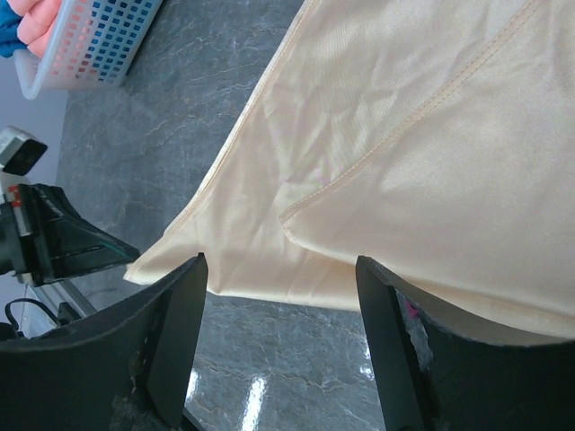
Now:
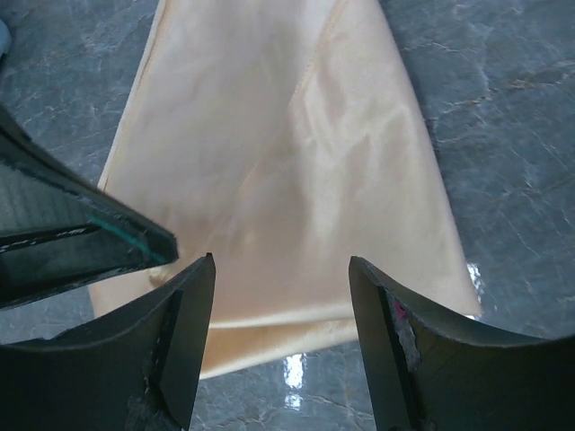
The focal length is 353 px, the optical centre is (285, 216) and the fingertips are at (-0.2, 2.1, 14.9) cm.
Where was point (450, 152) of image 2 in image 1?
out of view
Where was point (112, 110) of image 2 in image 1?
[251, 47]
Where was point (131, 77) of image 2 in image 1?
[275, 13]
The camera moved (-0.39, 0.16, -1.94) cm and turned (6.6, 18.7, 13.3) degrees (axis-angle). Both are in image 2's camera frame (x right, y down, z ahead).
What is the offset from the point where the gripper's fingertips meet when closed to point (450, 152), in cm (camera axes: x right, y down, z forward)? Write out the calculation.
Match in image 1: out of view, so can't triangulate
Depth ≈ 22.0 cm
Right of the camera ≈ 10.4 cm
Down from the camera ≈ -4.1 cm
From the fingertips = (right, down, depth) - fingertips = (10.4, -4.1, 22.0) - (-0.2, 2.1, 14.9) = (10.6, -6.2, 7.1) cm
Between the fingers? no
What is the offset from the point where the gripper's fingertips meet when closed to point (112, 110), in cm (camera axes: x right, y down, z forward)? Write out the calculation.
Match in image 1: (251, 47)
Lens distortion: small, but there's too little parallax to triangulate reliably
Depth ≈ 32.4 cm
Right of the camera ≈ -16.1 cm
Down from the camera ≈ -9.8 cm
From the fingertips = (right, down, depth) - fingertips = (-16.1, -9.8, 32.4) - (-0.2, 2.1, 14.9) = (-15.9, -11.9, 17.5) cm
Between the fingers? no
